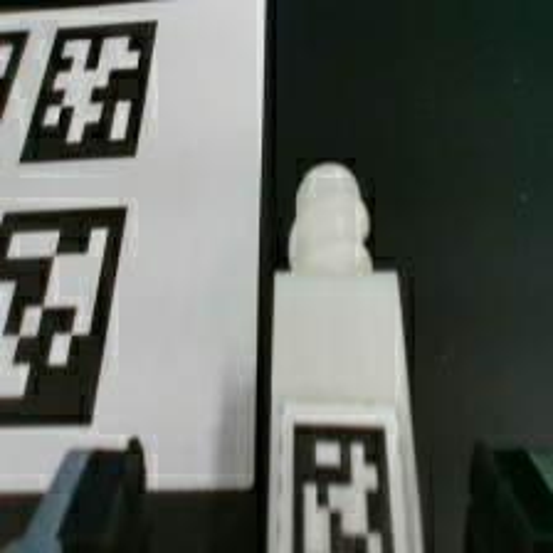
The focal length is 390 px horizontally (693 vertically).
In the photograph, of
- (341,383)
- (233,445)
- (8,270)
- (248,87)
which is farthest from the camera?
(248,87)

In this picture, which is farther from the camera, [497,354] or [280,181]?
[280,181]

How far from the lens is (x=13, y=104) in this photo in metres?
0.165

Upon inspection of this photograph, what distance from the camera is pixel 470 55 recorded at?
16.3 centimetres

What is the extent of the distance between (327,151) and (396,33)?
5.0 centimetres

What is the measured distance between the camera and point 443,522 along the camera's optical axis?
0.342 feet

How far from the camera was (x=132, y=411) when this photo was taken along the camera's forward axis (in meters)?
0.118

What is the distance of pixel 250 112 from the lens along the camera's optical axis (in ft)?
0.518

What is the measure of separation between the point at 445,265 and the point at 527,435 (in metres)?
0.037

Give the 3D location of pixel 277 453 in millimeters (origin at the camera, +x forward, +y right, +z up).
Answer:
(83, -1, -22)

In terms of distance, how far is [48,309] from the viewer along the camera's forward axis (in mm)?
131

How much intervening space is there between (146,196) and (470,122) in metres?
0.124

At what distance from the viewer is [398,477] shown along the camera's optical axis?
80 millimetres

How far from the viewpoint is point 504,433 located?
0.111 meters

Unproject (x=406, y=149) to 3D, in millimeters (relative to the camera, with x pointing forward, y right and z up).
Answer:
(148, 48, 26)

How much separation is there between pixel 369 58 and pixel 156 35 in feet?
0.309

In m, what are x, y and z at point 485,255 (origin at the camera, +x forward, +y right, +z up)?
(0.131, 0.068, 0.003)

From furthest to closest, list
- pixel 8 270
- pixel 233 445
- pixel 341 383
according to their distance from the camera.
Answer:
pixel 8 270, pixel 233 445, pixel 341 383

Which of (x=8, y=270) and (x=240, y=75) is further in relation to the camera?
(x=240, y=75)

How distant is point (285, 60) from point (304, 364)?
0.101 meters

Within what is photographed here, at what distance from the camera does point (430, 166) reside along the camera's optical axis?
0.144 m

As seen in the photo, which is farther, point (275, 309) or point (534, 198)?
point (534, 198)

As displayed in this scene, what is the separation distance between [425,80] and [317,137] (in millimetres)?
48
